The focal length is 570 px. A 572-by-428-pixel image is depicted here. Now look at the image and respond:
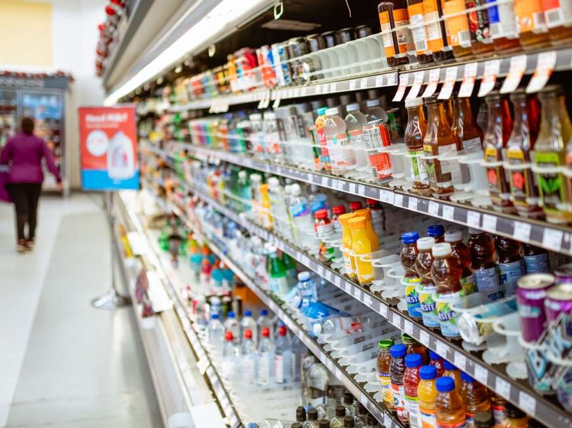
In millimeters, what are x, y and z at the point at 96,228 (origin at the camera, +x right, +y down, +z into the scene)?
(-3264, 245, 9844)

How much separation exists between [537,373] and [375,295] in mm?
852

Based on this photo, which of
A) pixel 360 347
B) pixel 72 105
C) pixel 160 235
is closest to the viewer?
pixel 360 347

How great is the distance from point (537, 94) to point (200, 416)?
2080 mm

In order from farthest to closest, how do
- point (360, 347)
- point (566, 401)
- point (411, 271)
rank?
1. point (360, 347)
2. point (411, 271)
3. point (566, 401)

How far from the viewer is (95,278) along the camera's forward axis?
6787 mm

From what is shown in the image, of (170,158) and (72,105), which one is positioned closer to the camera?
(170,158)

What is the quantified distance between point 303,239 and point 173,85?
448 centimetres

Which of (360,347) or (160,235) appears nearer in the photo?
(360,347)

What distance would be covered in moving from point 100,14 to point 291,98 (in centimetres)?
1226

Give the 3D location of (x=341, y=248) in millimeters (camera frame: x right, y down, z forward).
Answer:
(235, 148, 2409)

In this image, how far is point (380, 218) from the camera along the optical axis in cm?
254

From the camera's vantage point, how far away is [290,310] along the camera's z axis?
3025 mm

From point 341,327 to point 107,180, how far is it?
3.56 metres

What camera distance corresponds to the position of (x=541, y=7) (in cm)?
128

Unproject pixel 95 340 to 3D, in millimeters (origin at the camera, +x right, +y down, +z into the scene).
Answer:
(-1622, 1080, 4860)

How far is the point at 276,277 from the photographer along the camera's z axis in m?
3.30

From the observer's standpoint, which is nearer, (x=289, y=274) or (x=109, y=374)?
(x=289, y=274)

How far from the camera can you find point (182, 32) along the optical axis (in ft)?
10.1

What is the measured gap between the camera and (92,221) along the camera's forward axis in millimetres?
10552

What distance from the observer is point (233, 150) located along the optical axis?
410cm

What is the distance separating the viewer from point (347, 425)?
2.17m

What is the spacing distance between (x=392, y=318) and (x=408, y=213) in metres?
0.87
